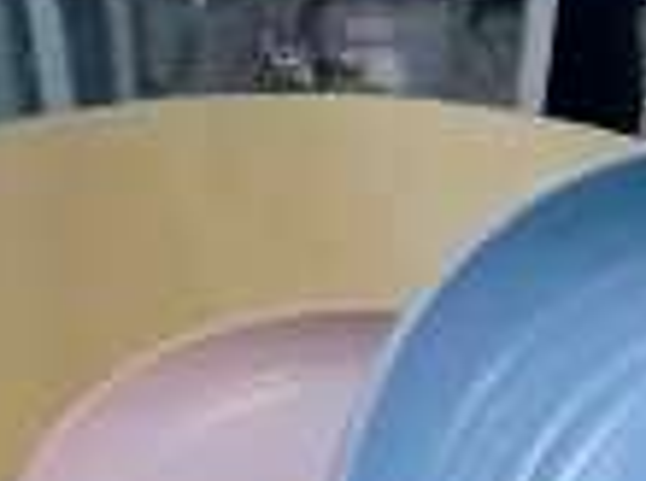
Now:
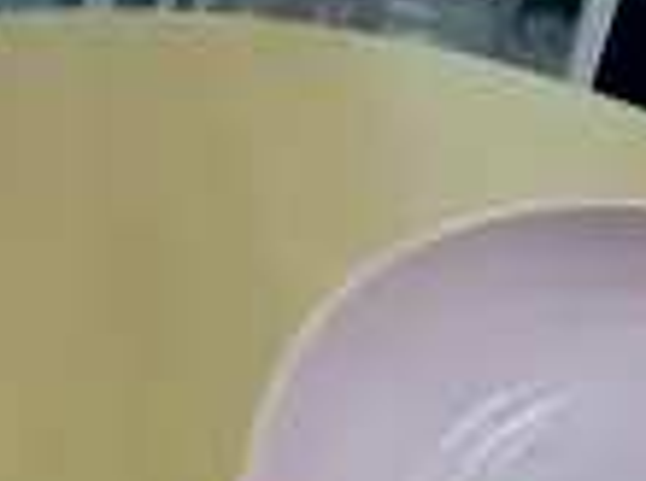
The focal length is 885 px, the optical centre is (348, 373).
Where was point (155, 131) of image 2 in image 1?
[98, 213]
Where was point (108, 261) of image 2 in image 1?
[61, 348]
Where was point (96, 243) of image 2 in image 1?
[50, 332]
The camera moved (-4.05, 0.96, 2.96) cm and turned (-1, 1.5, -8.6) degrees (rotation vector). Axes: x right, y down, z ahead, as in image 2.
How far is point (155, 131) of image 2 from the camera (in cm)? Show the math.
In image 1: (98, 213)
Lens distortion: too large to triangulate
Depth ≈ 52.3 cm
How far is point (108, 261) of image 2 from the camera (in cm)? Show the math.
In image 1: (61, 348)
Lens distortion: too large to triangulate
Depth ≈ 40.4 cm
